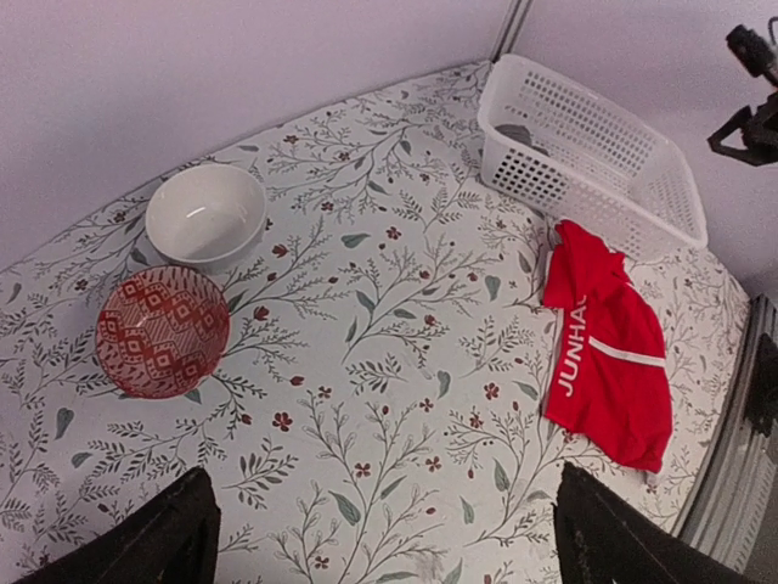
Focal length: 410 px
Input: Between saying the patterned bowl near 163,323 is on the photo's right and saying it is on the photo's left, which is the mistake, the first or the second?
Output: the first
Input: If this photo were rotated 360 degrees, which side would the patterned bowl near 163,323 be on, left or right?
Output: left
